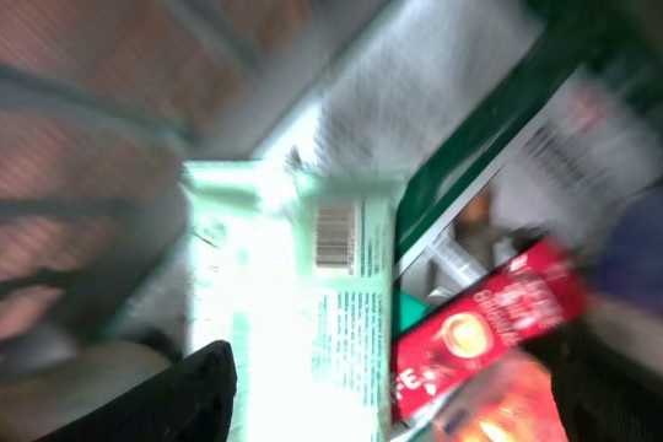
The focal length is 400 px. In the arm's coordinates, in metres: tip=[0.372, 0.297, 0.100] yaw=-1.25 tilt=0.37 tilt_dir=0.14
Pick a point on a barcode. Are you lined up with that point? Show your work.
Barcode: pixel (334, 233)
Where the gripper would land: (379, 289)
Offset right in the image ≈ -0.018 m
Offset up in the image ≈ 0.022 m
Image right, in the arm's axes = (cos(yaw), sin(yaw)) = (cos(-1.25), sin(-1.25)) = (0.315, -0.949)
Image up, in the arm's axes = (-sin(yaw), cos(yaw)) = (0.949, 0.315)
Move = offset right × image right + offset up × image up = -0.018 × (0.315, -0.949) + 0.022 × (0.949, 0.315) = (0.015, 0.024) m
Goal = tip + move = (0.372, 0.297) + (0.015, 0.024) = (0.387, 0.321) m
Distance to move = √(0.015² + 0.024²) = 0.028 m
Lined up (within 0.02 m)? 0.028 ≥ 0.02, so no
